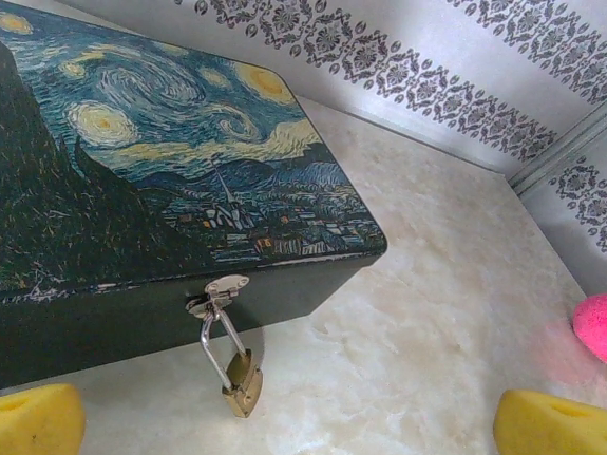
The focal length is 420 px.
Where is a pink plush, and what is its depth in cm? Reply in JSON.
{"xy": [601, 317], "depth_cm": 49.3}
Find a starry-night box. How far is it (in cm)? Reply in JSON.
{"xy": [134, 169], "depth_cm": 19.1}
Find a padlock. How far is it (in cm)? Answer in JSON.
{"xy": [242, 379], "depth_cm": 22.6}
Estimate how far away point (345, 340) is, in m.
0.317
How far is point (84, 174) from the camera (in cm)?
17.5
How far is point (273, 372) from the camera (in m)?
0.268
